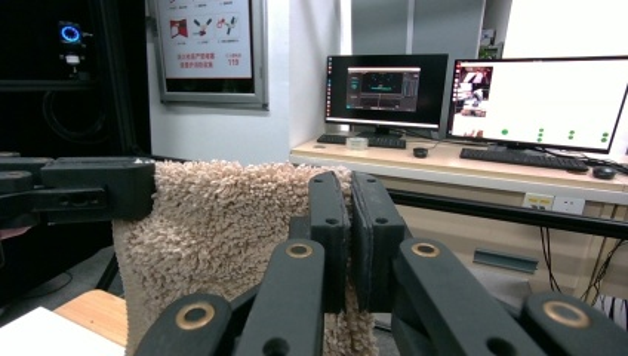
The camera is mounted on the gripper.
**Estimate how far pixel (596, 34) lies from pixel (36, 171) in the physical scene. Answer in meters. Number only.**
4.36

**Checking: how far is pixel (536, 141) from pixel (279, 206), in meters? Number only.**
1.57

**How long would a straight line from pixel (129, 241) to pixel (385, 107) be, in meters? Number only.**
1.64

**I'm checking: pixel (279, 206) further than 0.28 metres from the camera?**
no

**depth from camera for pixel (36, 171)
Answer in meters. Number only.**
0.14

**How far does the camera sit from pixel (385, 107), in meters? Number only.**
1.67

